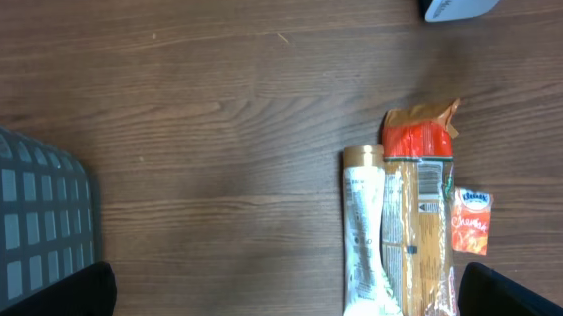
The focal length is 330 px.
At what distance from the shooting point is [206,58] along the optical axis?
0.435 m

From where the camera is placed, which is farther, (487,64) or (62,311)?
(487,64)

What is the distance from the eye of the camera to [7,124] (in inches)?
16.90

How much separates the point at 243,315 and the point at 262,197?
148 mm

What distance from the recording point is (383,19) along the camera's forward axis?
0.438 meters

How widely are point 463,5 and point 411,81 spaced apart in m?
0.106

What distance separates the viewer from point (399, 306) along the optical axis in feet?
1.154

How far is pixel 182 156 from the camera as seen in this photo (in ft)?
1.377

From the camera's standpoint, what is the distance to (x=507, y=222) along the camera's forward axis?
0.404m

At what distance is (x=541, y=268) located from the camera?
0.396m

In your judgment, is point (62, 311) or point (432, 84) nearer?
point (62, 311)

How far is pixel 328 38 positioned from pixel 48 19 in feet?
1.256

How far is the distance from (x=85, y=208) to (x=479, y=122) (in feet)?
1.624

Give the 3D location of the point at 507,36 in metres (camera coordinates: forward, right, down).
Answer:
(0.432, 0.302, -0.162)

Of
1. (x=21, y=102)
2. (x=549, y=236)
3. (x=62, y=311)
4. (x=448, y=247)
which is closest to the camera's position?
(x=62, y=311)

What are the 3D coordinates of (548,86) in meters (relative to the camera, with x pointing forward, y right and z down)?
(0.423, 0.351, -0.094)

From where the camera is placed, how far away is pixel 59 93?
43.3cm

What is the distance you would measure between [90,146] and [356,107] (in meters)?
0.351

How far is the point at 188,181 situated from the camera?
0.416m

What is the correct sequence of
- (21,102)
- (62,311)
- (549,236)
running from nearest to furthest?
(62,311), (549,236), (21,102)

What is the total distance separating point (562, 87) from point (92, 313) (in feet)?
1.822

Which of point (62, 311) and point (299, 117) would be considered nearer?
point (62, 311)

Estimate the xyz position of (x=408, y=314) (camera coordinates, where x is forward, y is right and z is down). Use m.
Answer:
(0.349, 0.139, 0.172)
